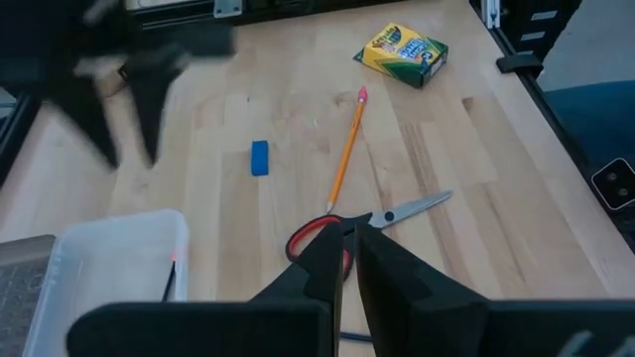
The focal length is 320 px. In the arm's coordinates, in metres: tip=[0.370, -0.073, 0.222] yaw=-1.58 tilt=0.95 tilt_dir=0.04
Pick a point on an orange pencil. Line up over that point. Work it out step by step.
Orange pencil: at (362, 95)
Going straight down, the gripper lands at: (348, 339)
Offset right in the image ≈ 0.033 m
Offset up in the image ≈ 0.306 m
Image right, in the arm's axes = (cos(yaw), sin(yaw)) = (cos(-1.58), sin(-1.58)) = (-0.009, -1.000)
Image up, in the arm's axes = (-sin(yaw), cos(yaw)) = (1.000, -0.009)
Move = offset right × image right + offset up × image up = 0.033 × (-0.009, -1.000) + 0.306 × (1.000, -0.009) = (0.306, -0.036) m
New position = tip + move = (0.370, -0.073) + (0.306, -0.036) = (0.676, -0.109) m
Length of the move = √(0.306² + (-0.036)²) = 0.308 m
Already lined up (within 0.02 m)? 0.308 ≥ 0.02, so no
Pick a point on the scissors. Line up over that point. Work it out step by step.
Scissors: at (380, 219)
Going straight down, the gripper lands at: (348, 339)
Offset right in the image ≈ 0.040 m
Offset up in the image ≈ 0.117 m
Image right, in the arm's axes = (cos(yaw), sin(yaw)) = (cos(-1.58), sin(-1.58)) = (-0.009, -1.000)
Image up, in the arm's axes = (-sin(yaw), cos(yaw)) = (1.000, -0.009)
Move = offset right × image right + offset up × image up = 0.040 × (-0.009, -1.000) + 0.117 × (1.000, -0.009) = (0.117, -0.041) m
New position = tip + move = (0.370, -0.073) + (0.117, -0.041) = (0.487, -0.114) m
Length of the move = √(0.117² + (-0.041)²) = 0.124 m
Already lined up (within 0.02 m)? 0.124 ≥ 0.02, so no
